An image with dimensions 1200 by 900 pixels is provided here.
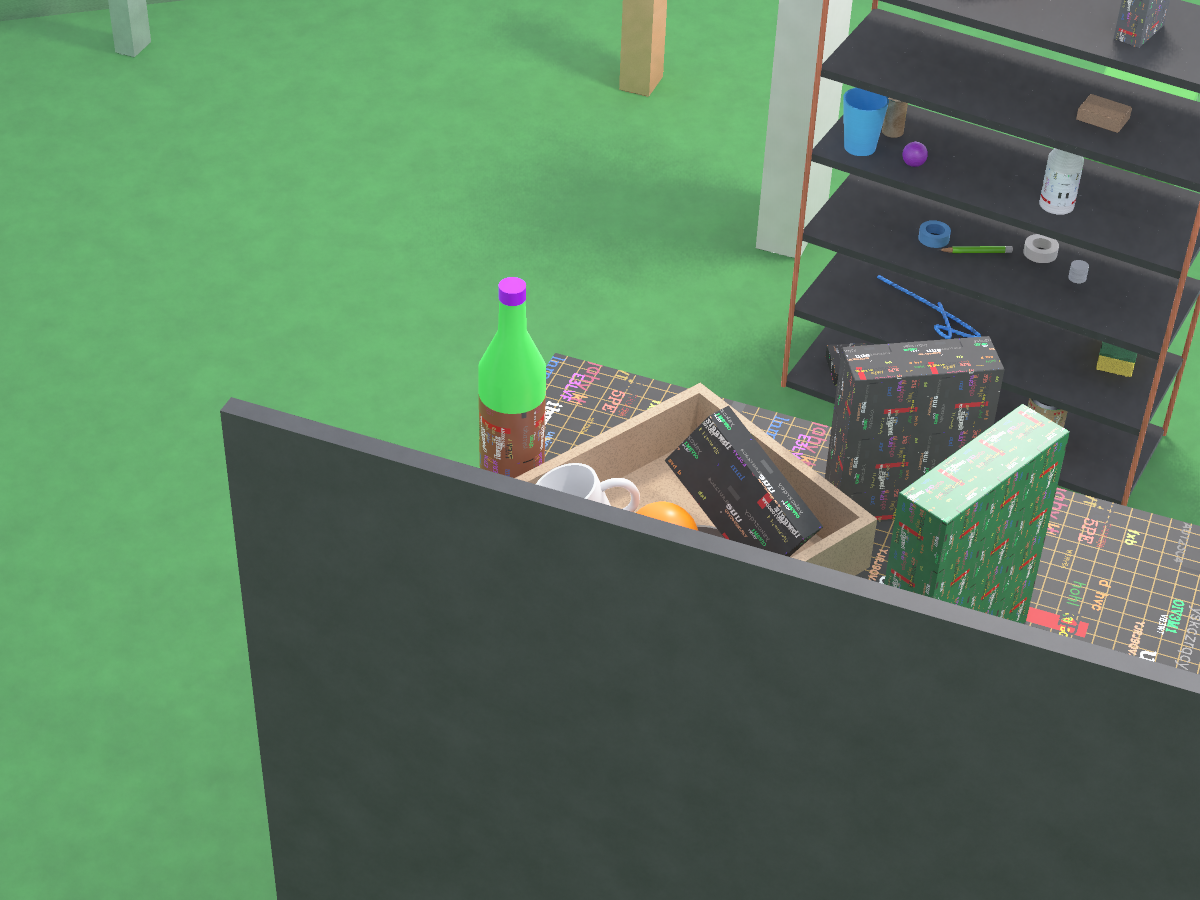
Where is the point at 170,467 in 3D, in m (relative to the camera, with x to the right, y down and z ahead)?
(-0.717, 0.029, 3.561)

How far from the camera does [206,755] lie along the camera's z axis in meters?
3.098

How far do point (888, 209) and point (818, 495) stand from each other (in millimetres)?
1284

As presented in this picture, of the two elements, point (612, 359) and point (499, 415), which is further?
point (612, 359)

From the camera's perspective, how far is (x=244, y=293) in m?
3.923

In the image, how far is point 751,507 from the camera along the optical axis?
2.365 meters

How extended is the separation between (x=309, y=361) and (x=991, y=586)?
1.816m

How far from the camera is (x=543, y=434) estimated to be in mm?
2442

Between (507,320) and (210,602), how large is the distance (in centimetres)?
118.3

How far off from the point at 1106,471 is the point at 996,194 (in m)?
0.545

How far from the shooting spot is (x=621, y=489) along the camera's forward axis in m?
2.516

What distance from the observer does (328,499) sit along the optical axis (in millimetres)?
1869

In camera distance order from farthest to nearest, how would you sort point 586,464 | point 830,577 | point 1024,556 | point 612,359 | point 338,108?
point 338,108 → point 612,359 → point 586,464 → point 1024,556 → point 830,577

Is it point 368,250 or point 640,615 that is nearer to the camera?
point 640,615

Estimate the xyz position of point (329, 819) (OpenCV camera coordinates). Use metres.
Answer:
(-0.276, 0.377, 2.176)

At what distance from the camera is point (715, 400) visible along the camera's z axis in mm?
2532

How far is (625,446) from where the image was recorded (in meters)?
2.502
